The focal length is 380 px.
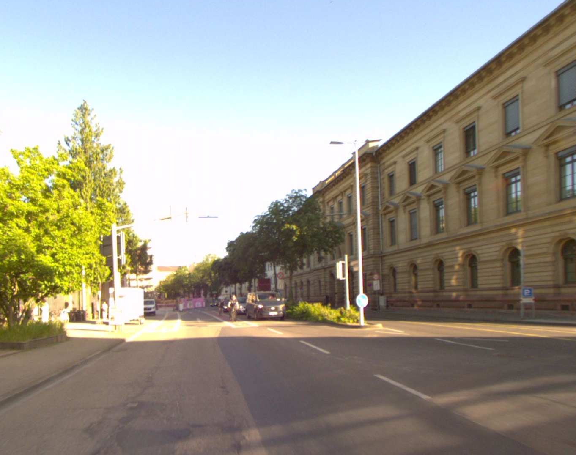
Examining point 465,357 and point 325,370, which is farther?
point 465,357

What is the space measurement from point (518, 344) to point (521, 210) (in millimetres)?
18083

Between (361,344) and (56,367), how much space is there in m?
9.18

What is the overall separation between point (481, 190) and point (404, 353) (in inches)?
917

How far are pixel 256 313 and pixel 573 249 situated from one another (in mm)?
17948

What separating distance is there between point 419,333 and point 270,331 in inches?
239

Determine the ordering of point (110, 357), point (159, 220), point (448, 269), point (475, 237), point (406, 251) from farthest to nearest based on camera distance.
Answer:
point (406, 251)
point (448, 269)
point (475, 237)
point (159, 220)
point (110, 357)

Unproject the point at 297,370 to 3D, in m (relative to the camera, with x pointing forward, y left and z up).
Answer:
(8.47, -0.19, -3.17)

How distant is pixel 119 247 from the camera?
18787 millimetres

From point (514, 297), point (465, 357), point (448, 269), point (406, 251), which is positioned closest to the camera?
point (465, 357)

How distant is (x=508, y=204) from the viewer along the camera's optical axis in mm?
29689

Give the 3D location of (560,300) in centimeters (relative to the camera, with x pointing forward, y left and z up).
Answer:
(2480, -1434, -431)

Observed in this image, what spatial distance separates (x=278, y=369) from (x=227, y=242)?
1826 inches

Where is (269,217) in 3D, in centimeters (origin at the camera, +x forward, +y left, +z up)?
(3252, 188, 75)

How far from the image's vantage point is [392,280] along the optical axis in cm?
4202

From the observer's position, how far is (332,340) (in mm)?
13795

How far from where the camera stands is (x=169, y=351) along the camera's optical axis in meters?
12.0

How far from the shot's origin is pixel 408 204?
131 feet

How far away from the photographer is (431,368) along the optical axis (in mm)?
8835

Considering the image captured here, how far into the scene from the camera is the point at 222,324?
2291 cm

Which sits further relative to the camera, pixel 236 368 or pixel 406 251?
pixel 406 251

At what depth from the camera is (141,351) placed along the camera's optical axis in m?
12.1

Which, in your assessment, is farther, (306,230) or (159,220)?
(306,230)
